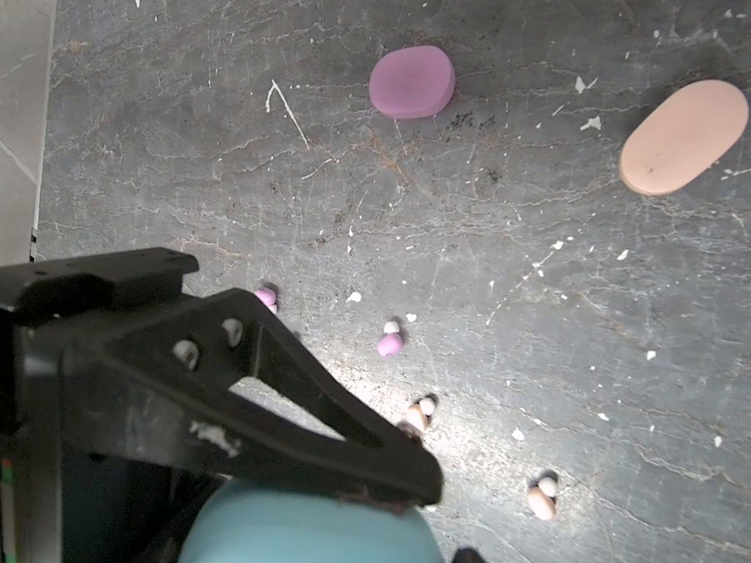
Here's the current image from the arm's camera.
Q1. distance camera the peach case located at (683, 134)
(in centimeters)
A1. ~23.8 centimeters

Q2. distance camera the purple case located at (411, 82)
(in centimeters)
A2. ~30.5 centimeters

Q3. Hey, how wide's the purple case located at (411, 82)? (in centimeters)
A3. ~6.2 centimeters

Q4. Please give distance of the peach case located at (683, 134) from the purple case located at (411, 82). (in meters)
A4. ~0.163 meters

